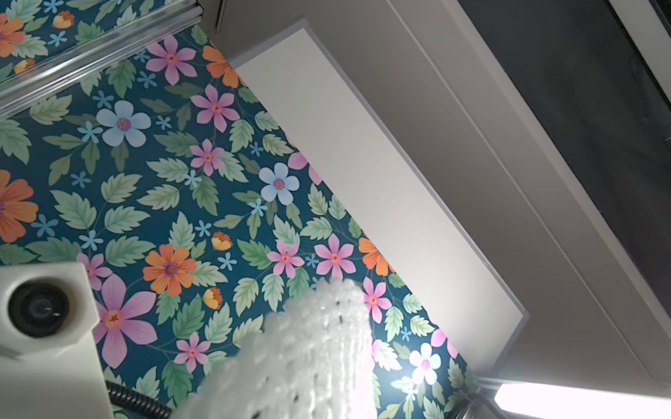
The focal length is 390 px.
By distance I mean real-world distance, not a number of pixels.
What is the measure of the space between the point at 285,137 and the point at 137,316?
0.432 meters

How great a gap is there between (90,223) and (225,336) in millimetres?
292

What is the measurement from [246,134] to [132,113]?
20.3 cm

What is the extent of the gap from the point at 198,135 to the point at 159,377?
0.422m

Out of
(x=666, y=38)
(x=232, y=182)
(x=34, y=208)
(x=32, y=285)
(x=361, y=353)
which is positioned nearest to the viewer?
(x=361, y=353)

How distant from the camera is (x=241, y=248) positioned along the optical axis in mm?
771

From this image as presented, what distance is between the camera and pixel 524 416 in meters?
0.729

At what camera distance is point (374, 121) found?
100.7 cm

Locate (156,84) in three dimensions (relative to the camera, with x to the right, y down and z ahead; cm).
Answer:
(-33.6, -21.6, 77.8)

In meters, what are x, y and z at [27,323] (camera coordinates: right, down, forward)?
(-0.119, 0.042, 0.153)

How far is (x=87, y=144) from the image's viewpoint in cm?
70.6

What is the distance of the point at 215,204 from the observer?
0.769 metres

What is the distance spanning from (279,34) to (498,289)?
32.27 inches

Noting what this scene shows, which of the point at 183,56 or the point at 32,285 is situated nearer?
the point at 32,285

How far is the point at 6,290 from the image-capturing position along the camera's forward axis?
5.99 inches

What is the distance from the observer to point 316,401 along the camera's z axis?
96mm

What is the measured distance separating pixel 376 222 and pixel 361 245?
0.070 m

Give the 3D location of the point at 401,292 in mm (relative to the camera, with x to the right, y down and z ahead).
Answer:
(153, 183, 893)

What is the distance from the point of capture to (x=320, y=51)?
39.33 inches

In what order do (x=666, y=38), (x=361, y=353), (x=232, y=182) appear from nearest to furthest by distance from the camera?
1. (x=361, y=353)
2. (x=232, y=182)
3. (x=666, y=38)

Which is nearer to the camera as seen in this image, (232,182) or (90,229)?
(90,229)

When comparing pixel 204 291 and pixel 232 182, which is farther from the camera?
pixel 232 182

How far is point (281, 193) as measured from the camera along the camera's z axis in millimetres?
828
